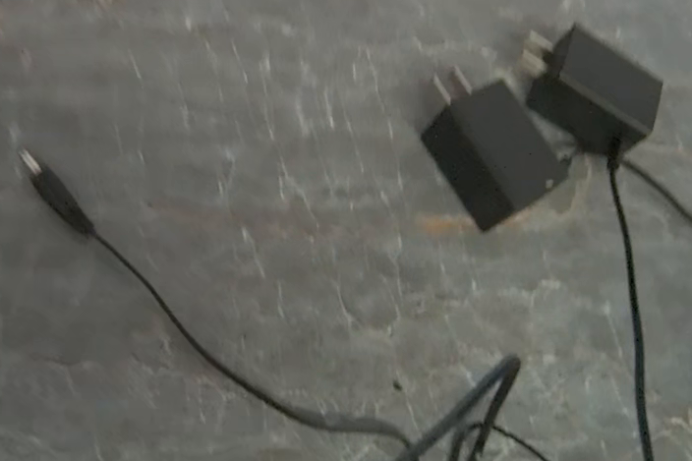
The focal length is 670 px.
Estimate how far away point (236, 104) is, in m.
0.270
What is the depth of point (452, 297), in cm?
26.5
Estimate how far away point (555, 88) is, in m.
0.296
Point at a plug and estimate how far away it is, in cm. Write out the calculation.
Location: (492, 153)
Endpoints: (440, 169), (525, 112)
Span in pixels = √((525 - 440)² + (169 - 112)²) = 102 px
Real span ≈ 4.0 cm
Distance = focal length · real span / span in pixels = 670 · 4.0 / 102 = 26.3 cm
